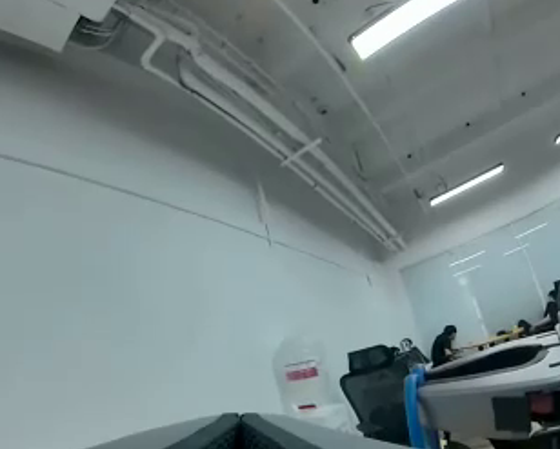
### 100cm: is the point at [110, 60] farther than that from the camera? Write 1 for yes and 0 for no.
1

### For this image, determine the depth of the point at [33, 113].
98.7cm

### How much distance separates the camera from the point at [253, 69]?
200.7cm

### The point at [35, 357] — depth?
57.3cm

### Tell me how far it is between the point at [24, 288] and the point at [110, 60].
175.5cm

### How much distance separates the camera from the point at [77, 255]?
86.9cm

